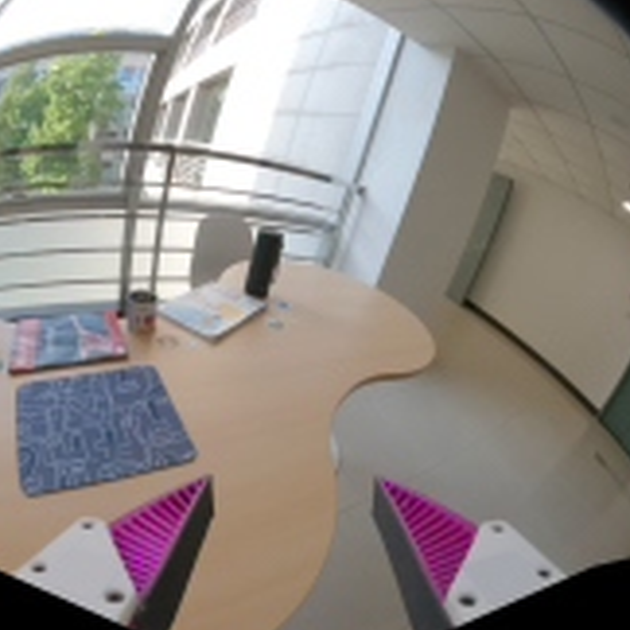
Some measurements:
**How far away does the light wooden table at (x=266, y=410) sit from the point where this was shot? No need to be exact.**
Approx. 63 centimeters.

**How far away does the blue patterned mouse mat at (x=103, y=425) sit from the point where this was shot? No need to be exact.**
Approx. 46 centimeters.

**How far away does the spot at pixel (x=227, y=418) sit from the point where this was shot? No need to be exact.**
Approx. 58 centimeters.

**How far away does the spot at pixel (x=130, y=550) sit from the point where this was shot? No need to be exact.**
Approx. 7 centimeters.

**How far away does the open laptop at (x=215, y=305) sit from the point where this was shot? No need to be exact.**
Approx. 93 centimeters.

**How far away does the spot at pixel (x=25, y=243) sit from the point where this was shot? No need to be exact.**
Approx. 143 centimeters.

